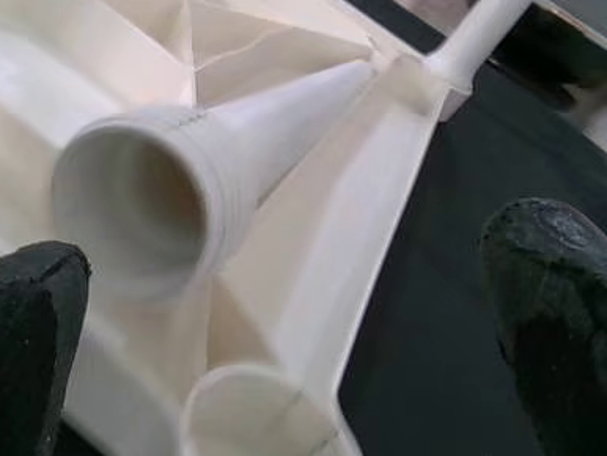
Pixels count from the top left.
How far back from the spot at (40,268) is the spot at (21,36) along the optical axis?
(a) 34 cm
(b) 61 cm
(c) 19 cm
=> c
Are the camera and the spot at (397,312) separated by more than 13 cm?
(a) No
(b) Yes
=> b
How much is the distance from the spot at (375,35) to the spot at (21,36)?
(a) 33 cm
(b) 18 cm
=> a
how much farther is the spot at (375,35) compared to the spot at (261,448)
(a) 20 cm
(b) 38 cm
(c) 74 cm
(d) 10 cm
=> b
What depth would a depth sensor at the camera report for the spot at (557,260)?
(a) 8 cm
(b) 5 cm
=> a
What's the camera's distance to the spot at (71,110)?
(a) 38 cm
(b) 26 cm
(c) 57 cm
(d) 85 cm
=> b
How far would I have to move to get from the spot at (261,448) to the spot at (397,312) in a straight line?
(a) 16 cm
(b) 10 cm
=> a
